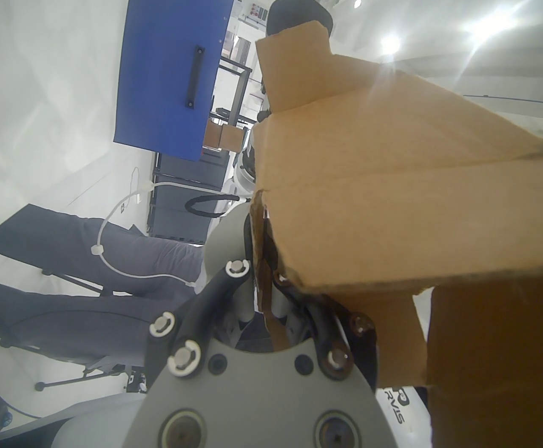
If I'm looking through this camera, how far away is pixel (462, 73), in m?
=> 3.663 m
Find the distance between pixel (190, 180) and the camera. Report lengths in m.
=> 4.193 m
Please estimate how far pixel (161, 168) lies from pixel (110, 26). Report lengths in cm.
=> 427.3 cm
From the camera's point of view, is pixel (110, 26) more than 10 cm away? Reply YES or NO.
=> YES
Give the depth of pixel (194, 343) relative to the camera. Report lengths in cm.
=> 6.1 cm
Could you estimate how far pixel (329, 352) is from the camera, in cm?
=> 6.1 cm
